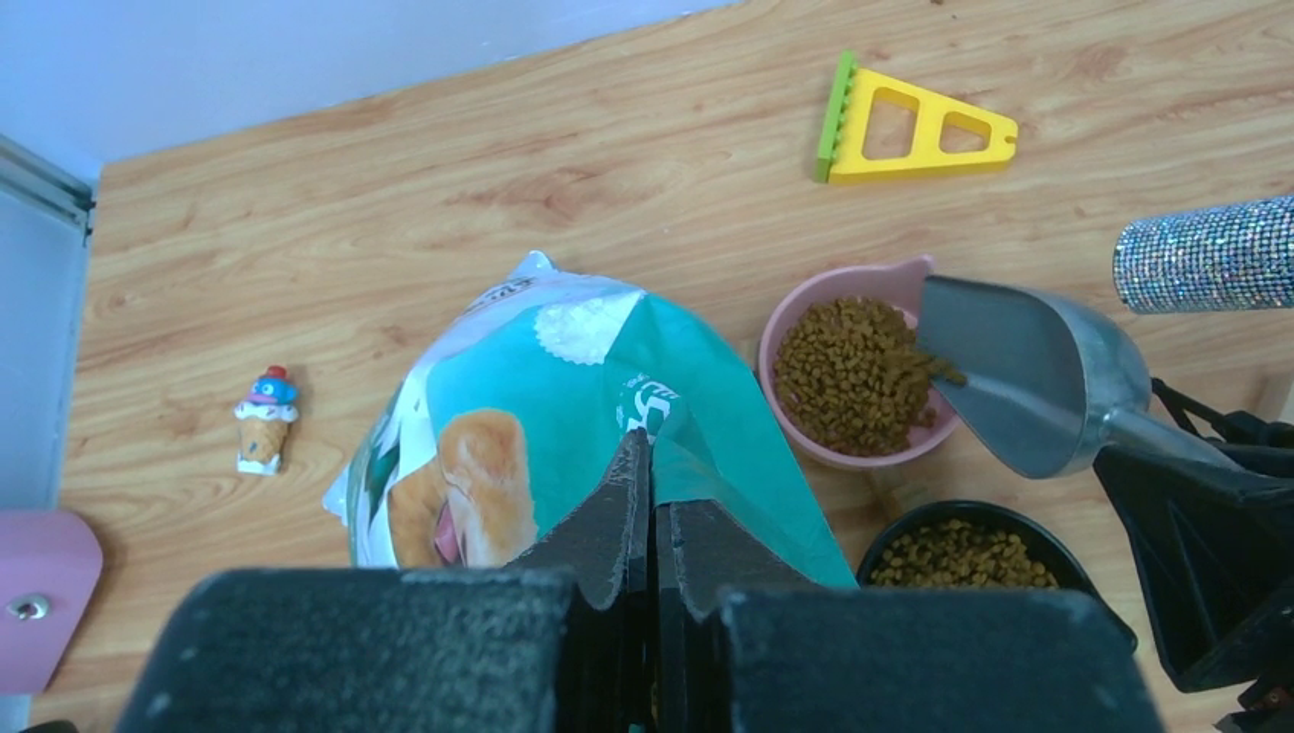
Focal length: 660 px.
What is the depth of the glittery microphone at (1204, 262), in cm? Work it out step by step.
Physical span ≈ 3.6 cm
Endpoints: (1202, 210), (1206, 311)
Span in the image = √((1206 - 1202)² + (311 - 210)²) = 101 px
Depth = focal length · physical span / span in the image = 660 · 3.6 / 101 = 23.5 cm
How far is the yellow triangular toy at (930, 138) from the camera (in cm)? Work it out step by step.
Physical span ≈ 13.3 cm
Endpoints: (826, 114), (1010, 158)
Span in the image = √((1010 - 826)² + (158 - 114)²) = 189 px
Depth = focal length · physical span / span in the image = 660 · 13.3 / 189 = 46.4 cm
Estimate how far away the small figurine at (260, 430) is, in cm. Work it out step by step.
Physical span ≈ 7.8 cm
Endpoints: (245, 472), (282, 369)
Span in the image = √((282 - 245)² + (472 - 369)²) = 109 px
Depth = focal length · physical span / span in the image = 660 · 7.8 / 109 = 47.2 cm
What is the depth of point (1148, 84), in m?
0.48
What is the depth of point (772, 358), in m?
0.42
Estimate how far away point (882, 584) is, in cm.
37.3
